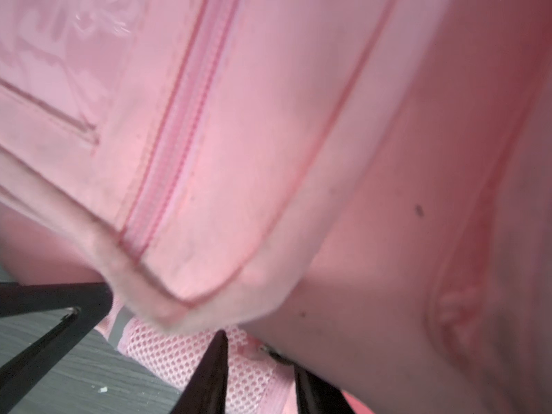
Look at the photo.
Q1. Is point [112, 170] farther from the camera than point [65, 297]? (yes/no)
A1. no

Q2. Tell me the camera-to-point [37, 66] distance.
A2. 0.077 m

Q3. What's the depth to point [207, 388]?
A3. 0.063 m

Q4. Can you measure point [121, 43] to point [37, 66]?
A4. 0.038 m

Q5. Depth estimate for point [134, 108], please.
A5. 0.067 m

